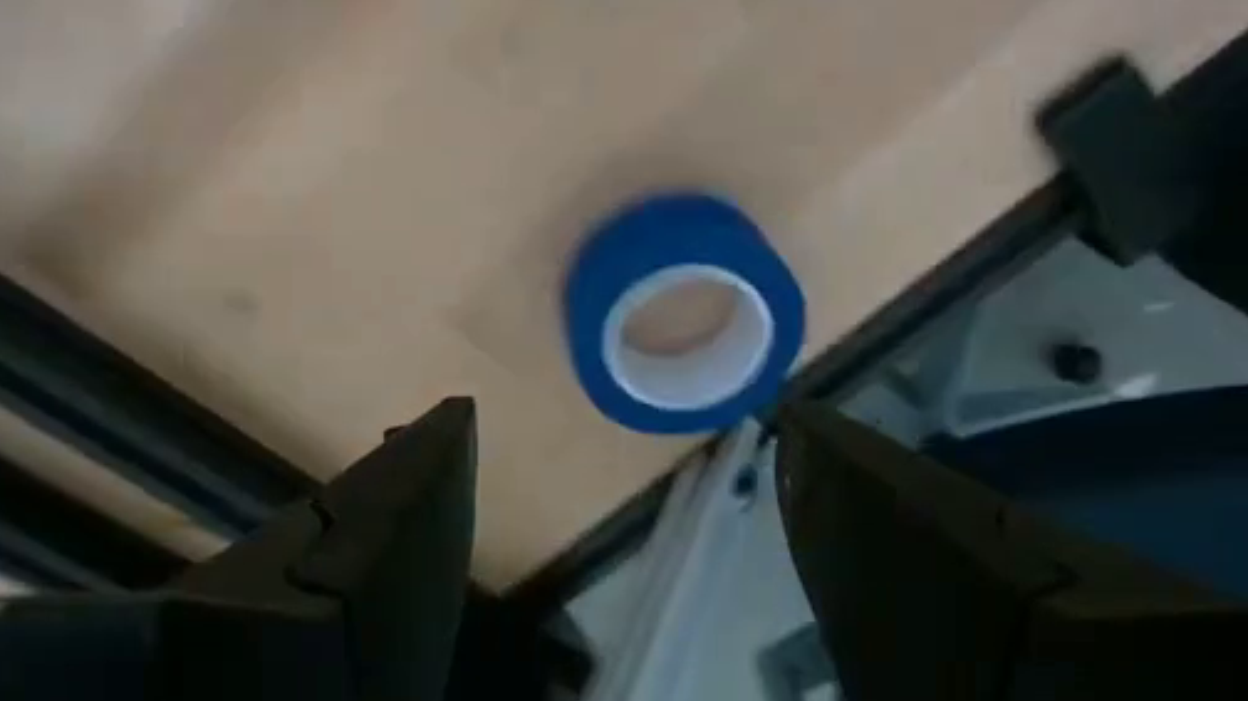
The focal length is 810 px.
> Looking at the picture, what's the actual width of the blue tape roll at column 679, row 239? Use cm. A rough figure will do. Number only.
6
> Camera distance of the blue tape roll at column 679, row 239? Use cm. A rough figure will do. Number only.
20
